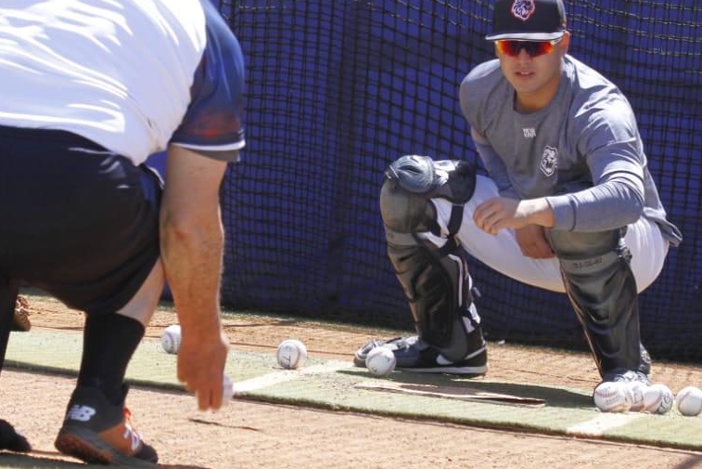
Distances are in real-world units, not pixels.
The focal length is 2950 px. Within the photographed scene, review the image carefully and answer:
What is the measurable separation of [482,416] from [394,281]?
6.59 m

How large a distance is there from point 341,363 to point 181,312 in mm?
5680

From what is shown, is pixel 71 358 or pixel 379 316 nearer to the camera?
pixel 71 358

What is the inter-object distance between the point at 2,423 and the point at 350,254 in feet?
30.4

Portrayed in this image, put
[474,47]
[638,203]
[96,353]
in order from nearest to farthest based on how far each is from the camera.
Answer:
1. [96,353]
2. [638,203]
3. [474,47]

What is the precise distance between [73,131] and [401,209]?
195 inches

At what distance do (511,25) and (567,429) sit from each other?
5.76 ft

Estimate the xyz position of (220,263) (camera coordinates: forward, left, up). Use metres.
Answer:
(6.58, 0.29, -0.06)

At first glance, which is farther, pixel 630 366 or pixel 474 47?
pixel 474 47

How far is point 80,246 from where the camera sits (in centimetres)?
643

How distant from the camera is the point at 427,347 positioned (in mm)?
11848

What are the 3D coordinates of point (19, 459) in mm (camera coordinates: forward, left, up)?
(6673, 750, -507)

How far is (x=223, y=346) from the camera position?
21.7 ft

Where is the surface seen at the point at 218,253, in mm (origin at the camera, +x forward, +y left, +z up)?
(6582, 296, -41)

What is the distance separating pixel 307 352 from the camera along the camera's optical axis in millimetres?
12864

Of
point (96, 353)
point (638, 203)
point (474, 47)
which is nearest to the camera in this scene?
point (96, 353)

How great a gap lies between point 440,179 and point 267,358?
4.97 ft

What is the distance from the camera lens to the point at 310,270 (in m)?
16.3

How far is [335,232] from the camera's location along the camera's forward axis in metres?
16.1

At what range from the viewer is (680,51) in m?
15.0

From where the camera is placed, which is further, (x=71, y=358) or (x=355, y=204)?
(x=355, y=204)

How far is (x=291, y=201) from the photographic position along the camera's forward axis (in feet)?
52.9

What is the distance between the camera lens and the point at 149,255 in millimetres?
6724
